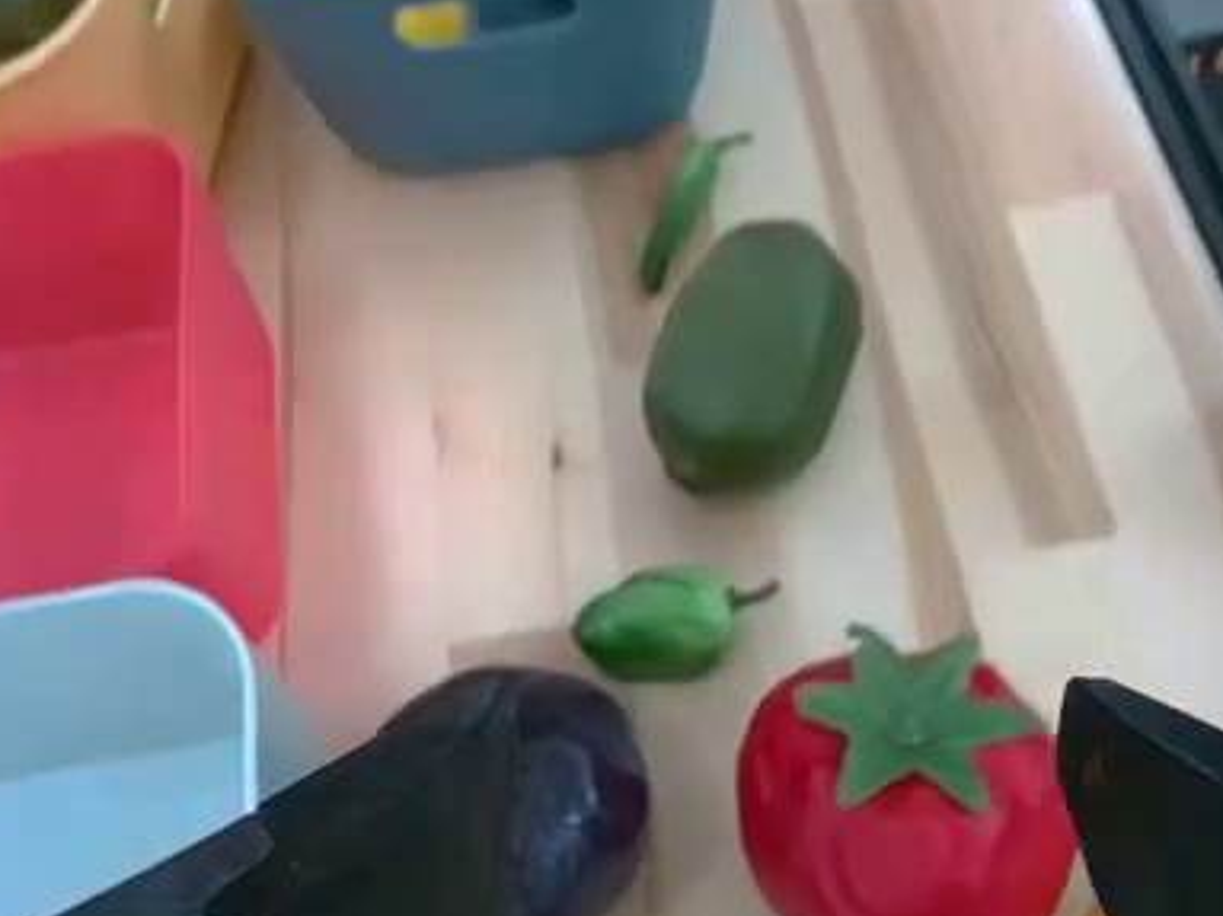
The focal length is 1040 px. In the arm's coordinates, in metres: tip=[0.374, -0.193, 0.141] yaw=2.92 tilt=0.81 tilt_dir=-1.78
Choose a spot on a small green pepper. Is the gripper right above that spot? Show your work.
Small green pepper: pixel (668, 620)
Going straight down, the gripper lands at: (751, 891)
Error right in the image ≈ -0.018 m
Error up in the image ≈ 0.064 m
Image right, in the arm's axes = (cos(yaw), sin(yaw)) = (cos(2.92), sin(2.92)) = (-0.976, 0.220)
Image up, in the arm's axes = (-sin(yaw), cos(yaw)) = (-0.220, -0.976)
Move = error right × image right + error up × image up = -0.018 × (-0.976, 0.220) + 0.064 × (-0.220, -0.976) = (0.003, -0.066) m
New position = tip + move = (0.374, -0.193) + (0.003, -0.066) = (0.377, -0.259) m
Length of the move = √(0.003² + (-0.066)²) = 0.066 m
Lined up (within 0.02 m)? 0.066 ≥ 0.02, so no
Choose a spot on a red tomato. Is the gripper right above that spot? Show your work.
Red tomato: pixel (902, 805)
Going straight down, the gripper lands at: (751, 891)
Error right in the image ≈ 0.025 m
Error up in the image ≈ 0.011 m
Image right, in the arm's axes = (cos(yaw), sin(yaw)) = (cos(2.92), sin(2.92)) = (-0.976, 0.220)
Image up, in the arm's axes = (-sin(yaw), cos(yaw)) = (-0.220, -0.976)
Move = error right × image right + error up × image up = 0.025 × (-0.976, 0.220) + 0.011 × (-0.220, -0.976) = (-0.027, -0.005) m
New position = tip + move = (0.374, -0.193) + (-0.027, -0.005) = (0.347, -0.198) m
Length of the move = √((-0.027)² + (-0.005)²) = 0.027 m
Lined up (within 0.02 m)? 0.027 ≥ 0.02, so no
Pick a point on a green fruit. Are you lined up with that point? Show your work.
Green fruit: pixel (752, 352)
Going straight down, the gripper lands at: (751, 891)
Error right in the image ≈ 0.002 m
Error up in the image ≈ 0.122 m
Image right, in the arm's axes = (cos(yaw), sin(yaw)) = (cos(2.92), sin(2.92)) = (-0.976, 0.220)
Image up, in the arm's axes = (-sin(yaw), cos(yaw)) = (-0.220, -0.976)
Move = error right × image right + error up × image up = 0.002 × (-0.976, 0.220) + 0.122 × (-0.220, -0.976) = (-0.029, -0.119) m
New position = tip + move = (0.374, -0.193) + (-0.029, -0.119) = (0.345, -0.312) m
Length of the move = √((-0.029)² + (-0.119)²) = 0.122 m
Lined up (within 0.02 m)? 0.122 ≥ 0.02, so no
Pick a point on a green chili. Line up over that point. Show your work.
Green chili: pixel (684, 209)
Going straight down, the gripper lands at: (751, 891)
Error right in the image ≈ -0.015 m
Error up in the image ≈ 0.200 m
Image right, in the arm's axes = (cos(yaw), sin(yaw)) = (cos(2.92), sin(2.92)) = (-0.976, 0.220)
Image up, in the arm's axes = (-sin(yaw), cos(yaw)) = (-0.220, -0.976)
Move = error right × image right + error up × image up = -0.015 × (-0.976, 0.220) + 0.200 × (-0.220, -0.976) = (-0.029, -0.199) m
New position = tip + move = (0.374, -0.193) + (-0.029, -0.199) = (0.345, -0.392) m
Length of the move = √((-0.029)² + (-0.199)²) = 0.201 m
Already lined up (within 0.02 m)? 0.201 ≥ 0.02, so no
